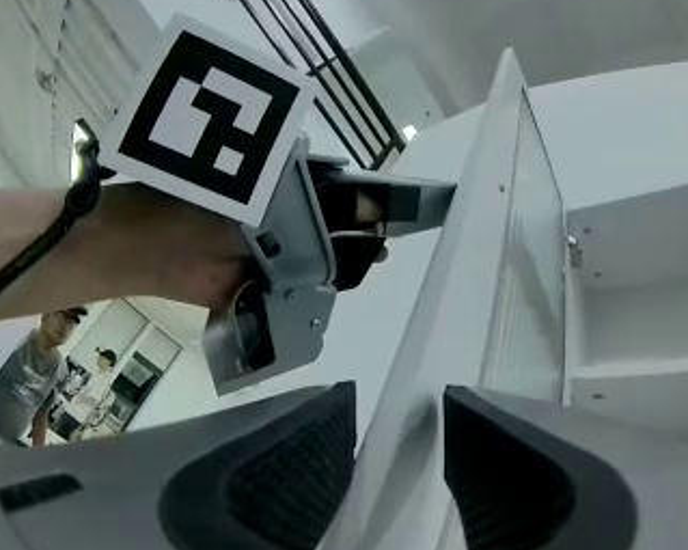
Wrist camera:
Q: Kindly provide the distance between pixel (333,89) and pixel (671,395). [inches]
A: 98.9 in
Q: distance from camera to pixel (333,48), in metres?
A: 2.130 m
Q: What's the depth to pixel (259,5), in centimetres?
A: 172.1 cm
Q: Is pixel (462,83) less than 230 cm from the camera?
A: No
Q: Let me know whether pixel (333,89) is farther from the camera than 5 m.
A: No
